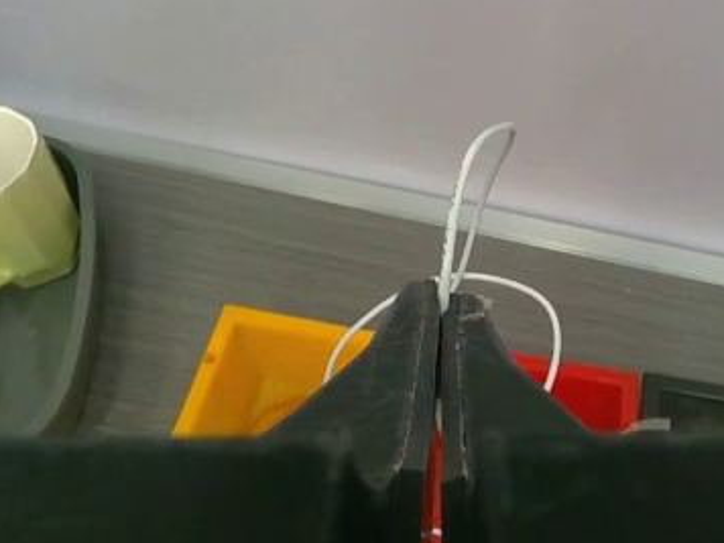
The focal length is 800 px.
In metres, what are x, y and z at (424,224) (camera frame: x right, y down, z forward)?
(0.047, -0.035, 0.592)

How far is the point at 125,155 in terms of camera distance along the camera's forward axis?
2.176 ft

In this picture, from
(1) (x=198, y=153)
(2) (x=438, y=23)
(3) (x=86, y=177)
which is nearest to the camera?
(2) (x=438, y=23)

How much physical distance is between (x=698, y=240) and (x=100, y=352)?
428 millimetres

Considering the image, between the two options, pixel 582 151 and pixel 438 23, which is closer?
pixel 438 23

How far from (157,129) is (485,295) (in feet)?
1.018

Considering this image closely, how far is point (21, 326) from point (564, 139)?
392mm

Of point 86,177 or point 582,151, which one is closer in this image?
point 582,151

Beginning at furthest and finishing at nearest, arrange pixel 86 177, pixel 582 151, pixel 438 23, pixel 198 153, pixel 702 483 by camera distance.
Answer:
pixel 198 153 > pixel 86 177 > pixel 582 151 > pixel 438 23 > pixel 702 483

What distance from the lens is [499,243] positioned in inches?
22.67

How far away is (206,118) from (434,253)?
8.51 inches

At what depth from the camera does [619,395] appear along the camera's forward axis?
1.393 ft

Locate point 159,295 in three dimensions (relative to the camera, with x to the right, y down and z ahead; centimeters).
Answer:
(-14.0, 1.6, 58.1)

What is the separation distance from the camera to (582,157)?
1.752ft

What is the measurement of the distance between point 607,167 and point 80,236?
1.220ft

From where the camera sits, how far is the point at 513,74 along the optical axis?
0.492 metres

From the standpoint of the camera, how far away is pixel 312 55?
0.542 m

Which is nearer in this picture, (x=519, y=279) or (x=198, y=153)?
(x=519, y=279)

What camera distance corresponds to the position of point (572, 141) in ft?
1.722

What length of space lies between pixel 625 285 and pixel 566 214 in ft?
0.250

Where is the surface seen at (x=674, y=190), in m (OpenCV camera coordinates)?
(0.216, -0.056, 0.528)

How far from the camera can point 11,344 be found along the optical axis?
568mm

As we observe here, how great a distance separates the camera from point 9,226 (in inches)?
20.46
